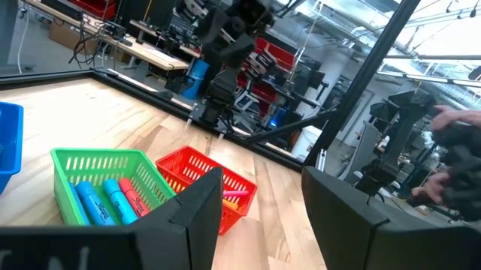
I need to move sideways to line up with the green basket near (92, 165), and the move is 21 centimetres left.
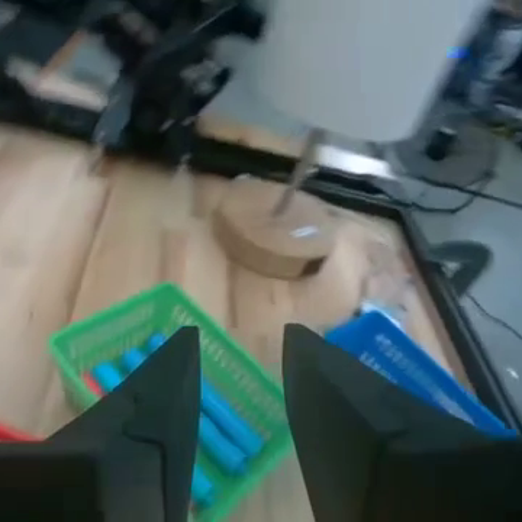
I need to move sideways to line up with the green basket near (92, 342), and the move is 9 centimetres left.
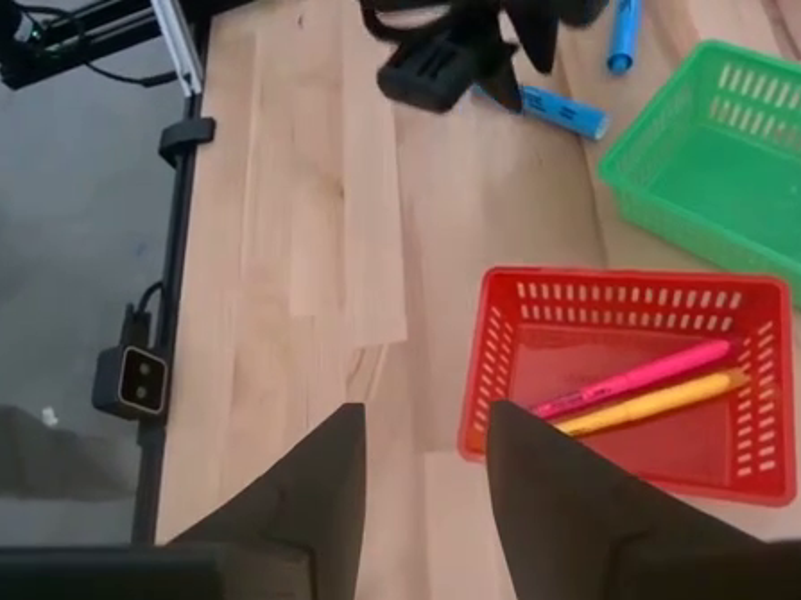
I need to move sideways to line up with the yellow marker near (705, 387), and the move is 17 centimetres right.
